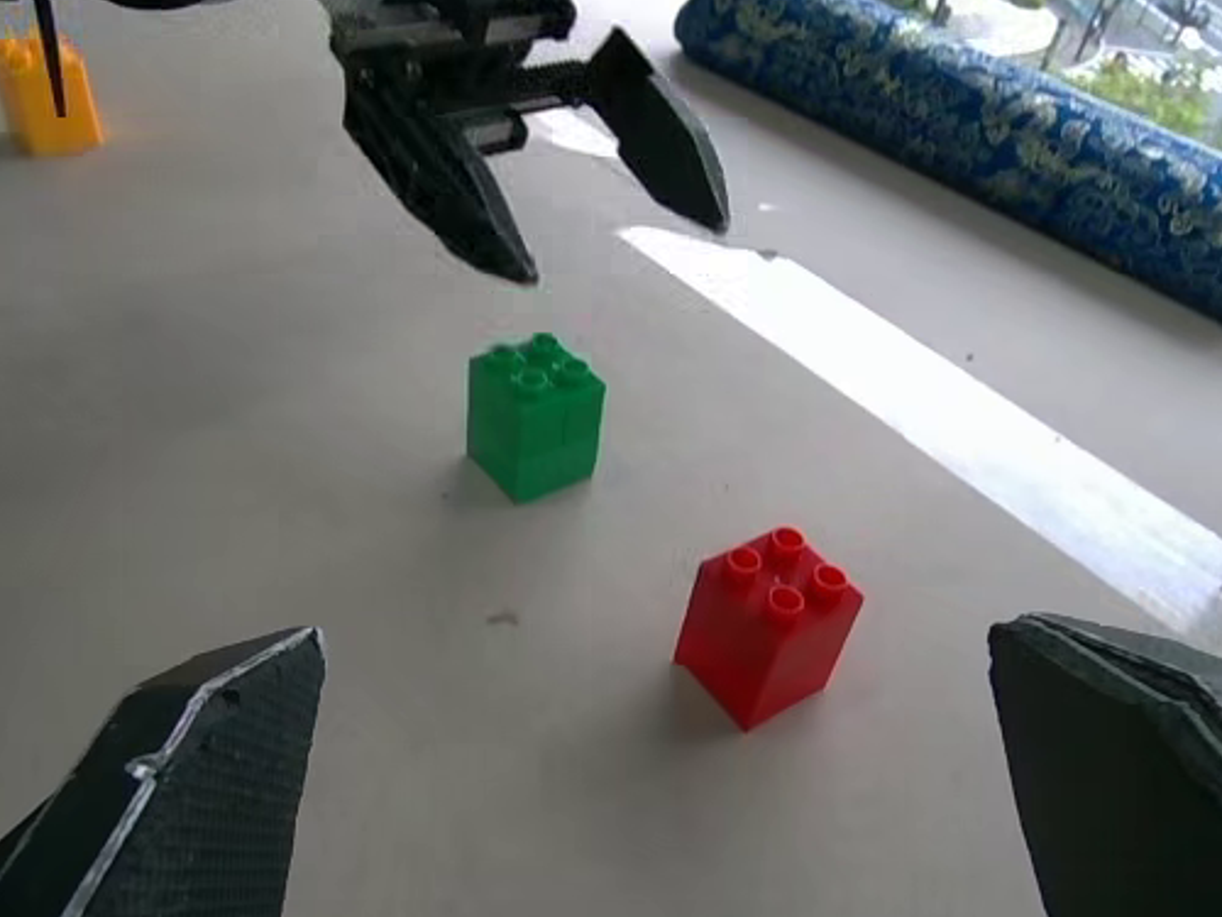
1. If a tool sweeps the yellow cube located at (18, 69) leftward in the camera image, does the yellow cube located at (18, 69) get closer to the green cube located at (534, 399)?
no
2. Scanning the photo from the right edge inward, does the green cube located at (534, 399) show up earlier than the yellow cube located at (18, 69)?
yes
